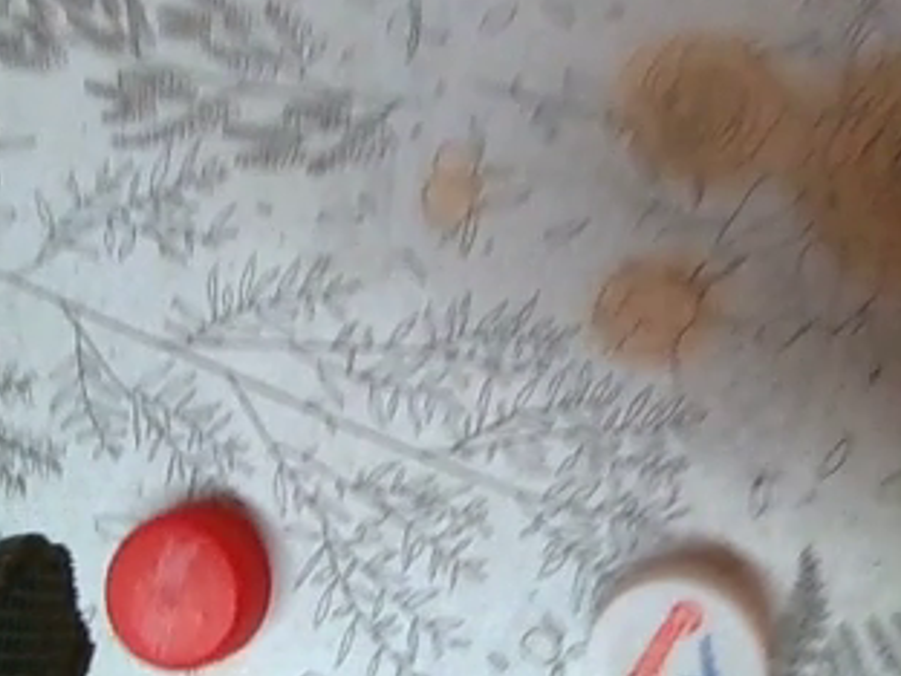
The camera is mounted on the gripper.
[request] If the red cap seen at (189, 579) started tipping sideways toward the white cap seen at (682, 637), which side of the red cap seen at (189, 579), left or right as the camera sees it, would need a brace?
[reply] right
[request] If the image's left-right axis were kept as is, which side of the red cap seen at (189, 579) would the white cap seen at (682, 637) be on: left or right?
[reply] right
